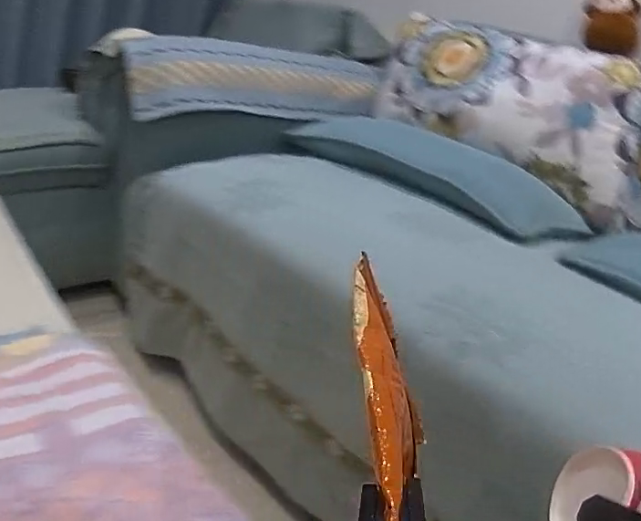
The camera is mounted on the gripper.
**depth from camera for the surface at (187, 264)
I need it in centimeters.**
97.8

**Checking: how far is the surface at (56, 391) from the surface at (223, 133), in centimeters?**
85.8

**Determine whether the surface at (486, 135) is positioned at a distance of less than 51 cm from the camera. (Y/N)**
N

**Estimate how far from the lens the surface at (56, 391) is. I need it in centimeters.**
40.8

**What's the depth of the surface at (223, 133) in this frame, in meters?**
1.181

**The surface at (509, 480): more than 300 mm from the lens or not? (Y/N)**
Y

